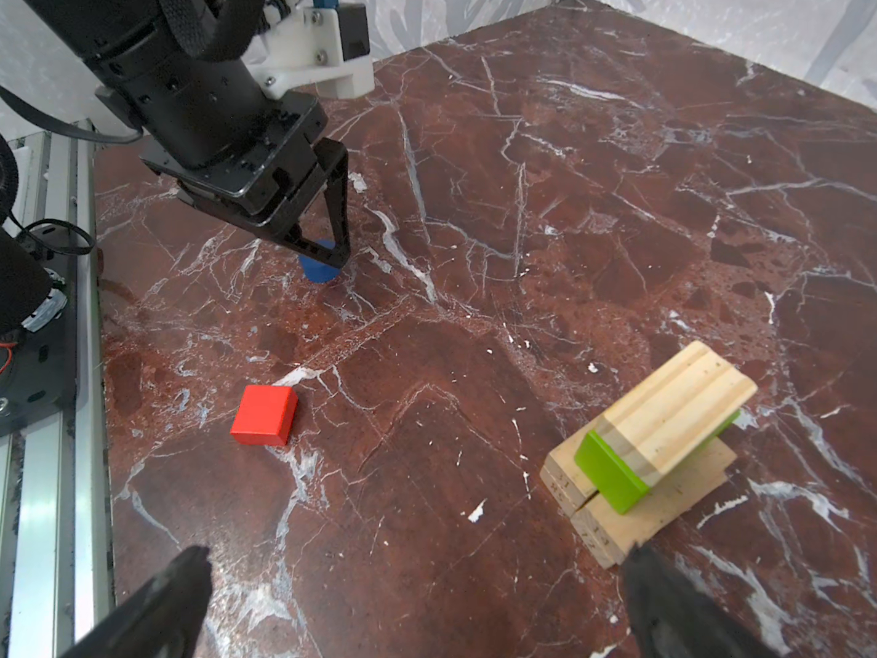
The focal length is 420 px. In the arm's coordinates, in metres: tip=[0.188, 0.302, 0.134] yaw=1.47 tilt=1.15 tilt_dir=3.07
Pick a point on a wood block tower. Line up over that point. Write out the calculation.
Wood block tower: pixel (650, 455)
Spot straight below the gripper: (432, 629)
Gap right in the picture: about 0.088 m
Gap up in the picture: about 0.043 m
Picture right, in the arm's axes = (cos(yaw), sin(yaw)) = (cos(1.47), sin(1.47)) = (0.101, 0.995)
Picture up, in the arm's axes = (-sin(yaw), cos(yaw)) = (-0.995, 0.101)
Move = gap right * picture right + gap up * picture up = 0.088 * (0.101, 0.995) + 0.043 * (-0.995, 0.101) = (-0.034, 0.092) m
New position = tip + move = (0.188, 0.302) + (-0.034, 0.092) = (0.154, 0.394) m
Distance to move = sqrt((-0.034)^2 + 0.092^2) = 0.098 m
Lined up already (within 0.02 m)? 0.098 >= 0.02, so no
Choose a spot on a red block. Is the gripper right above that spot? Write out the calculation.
Red block: pixel (264, 415)
Spot straight below the gripper: (432, 629)
Gap right in the picture: about -0.094 m
Gap up in the picture: about 0.099 m
Picture right, in the arm's axes = (cos(yaw), sin(yaw)) = (cos(1.47), sin(1.47)) = (0.101, 0.995)
Picture up, in the arm's axes = (-sin(yaw), cos(yaw)) = (-0.995, 0.101)
Move = gap right * picture right + gap up * picture up = -0.094 * (0.101, 0.995) + 0.099 * (-0.995, 0.101) = (-0.108, -0.084) m
New position = tip + move = (0.188, 0.302) + (-0.108, -0.084) = (0.080, 0.218) m
Distance to move = sqrt((-0.108)^2 + (-0.084)^2) = 0.137 m
Lined up (within 0.02 m)? 0.137 >= 0.02, so no
